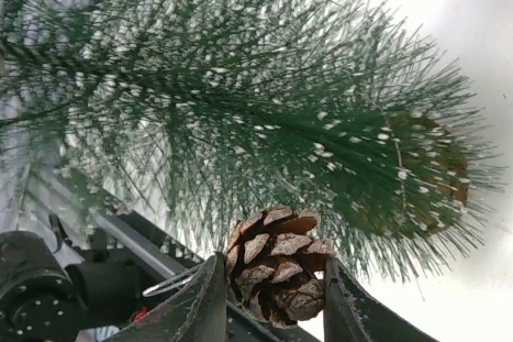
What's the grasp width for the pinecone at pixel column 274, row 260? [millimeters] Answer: About 30 millimeters across.
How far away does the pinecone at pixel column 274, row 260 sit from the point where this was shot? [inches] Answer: I'd estimate 5.4 inches.
